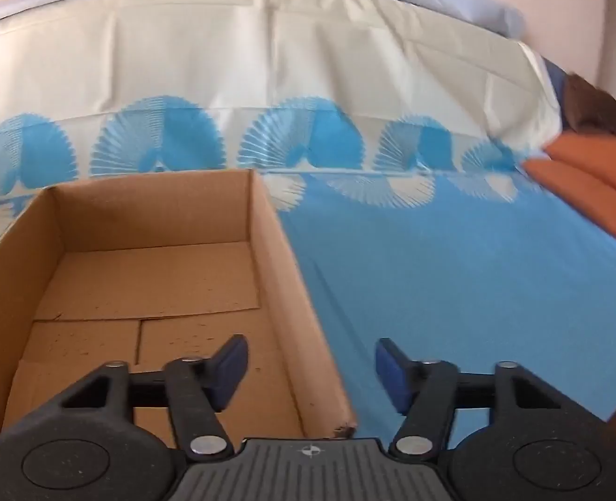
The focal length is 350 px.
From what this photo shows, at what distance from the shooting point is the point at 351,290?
44.6 centimetres

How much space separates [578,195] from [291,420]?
101.1 centimetres

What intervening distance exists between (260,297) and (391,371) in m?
0.275

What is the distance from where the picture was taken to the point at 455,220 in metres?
0.655

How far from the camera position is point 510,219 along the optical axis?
2.300 feet

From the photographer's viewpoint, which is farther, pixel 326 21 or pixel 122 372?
pixel 326 21

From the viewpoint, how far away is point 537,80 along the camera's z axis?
0.876 m

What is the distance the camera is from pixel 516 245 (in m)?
0.603

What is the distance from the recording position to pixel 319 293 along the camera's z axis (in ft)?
1.421

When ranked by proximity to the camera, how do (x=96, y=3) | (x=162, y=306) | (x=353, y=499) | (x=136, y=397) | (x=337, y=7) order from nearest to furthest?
(x=353, y=499) < (x=136, y=397) < (x=162, y=306) < (x=96, y=3) < (x=337, y=7)

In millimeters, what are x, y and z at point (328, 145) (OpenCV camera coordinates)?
(42, -219, 702)

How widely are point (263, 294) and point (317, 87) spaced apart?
0.486m

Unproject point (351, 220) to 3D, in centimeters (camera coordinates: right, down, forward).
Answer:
(7.6, -5.2, 60.1)

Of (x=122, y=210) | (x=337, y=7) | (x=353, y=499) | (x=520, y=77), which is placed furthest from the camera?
(x=520, y=77)

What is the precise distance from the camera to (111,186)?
0.355 meters

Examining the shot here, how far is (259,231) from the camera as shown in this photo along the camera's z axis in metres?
0.368

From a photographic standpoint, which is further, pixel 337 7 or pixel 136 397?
pixel 337 7

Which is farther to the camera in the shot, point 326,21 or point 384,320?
point 326,21

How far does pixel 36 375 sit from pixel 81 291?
0.404 ft

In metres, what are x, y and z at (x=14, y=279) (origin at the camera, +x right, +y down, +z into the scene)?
(-0.304, 0.027, 0.265)

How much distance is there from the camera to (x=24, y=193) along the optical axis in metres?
0.501

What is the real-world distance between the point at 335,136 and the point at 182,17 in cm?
40.1

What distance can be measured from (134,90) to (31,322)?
45.4 cm
